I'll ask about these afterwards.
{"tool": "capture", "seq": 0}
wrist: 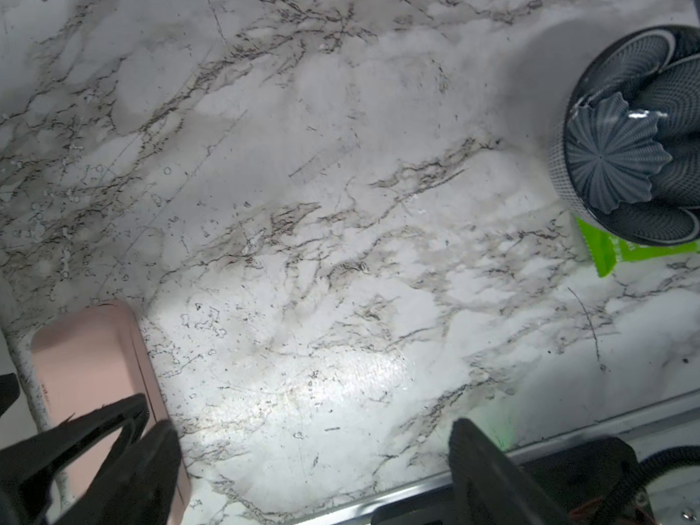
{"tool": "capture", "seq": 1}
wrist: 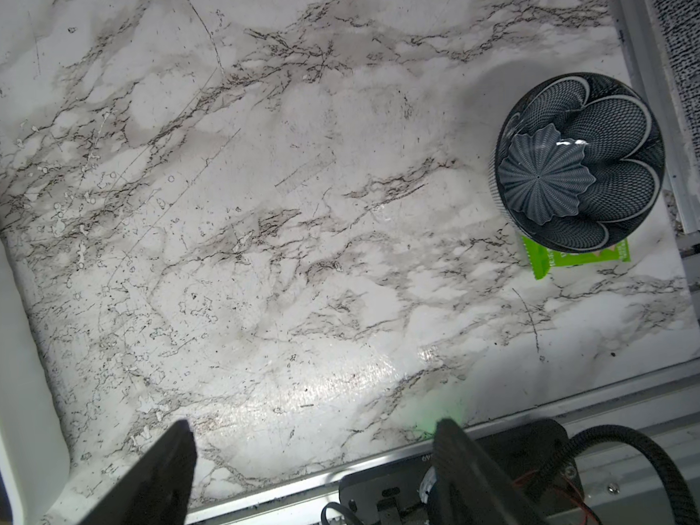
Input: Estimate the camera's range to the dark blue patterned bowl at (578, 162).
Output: About 29.1 cm.
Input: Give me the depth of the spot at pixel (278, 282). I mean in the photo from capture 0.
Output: About 26.0 cm.
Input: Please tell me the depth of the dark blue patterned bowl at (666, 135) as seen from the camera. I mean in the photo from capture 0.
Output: About 24.8 cm.
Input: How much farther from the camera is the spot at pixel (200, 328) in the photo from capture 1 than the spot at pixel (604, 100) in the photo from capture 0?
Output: 5.0 cm.
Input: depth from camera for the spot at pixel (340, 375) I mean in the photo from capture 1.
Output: About 30.8 cm.
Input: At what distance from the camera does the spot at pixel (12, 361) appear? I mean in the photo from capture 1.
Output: About 25.7 cm.
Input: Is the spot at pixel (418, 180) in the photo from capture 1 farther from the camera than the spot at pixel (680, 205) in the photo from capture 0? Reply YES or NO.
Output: YES.
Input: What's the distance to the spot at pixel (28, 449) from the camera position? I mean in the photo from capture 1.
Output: About 25.1 cm.
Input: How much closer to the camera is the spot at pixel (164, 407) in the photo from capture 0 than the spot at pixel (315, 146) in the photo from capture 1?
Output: 4.3 cm.
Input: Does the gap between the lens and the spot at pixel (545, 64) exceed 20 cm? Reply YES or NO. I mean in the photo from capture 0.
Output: YES.
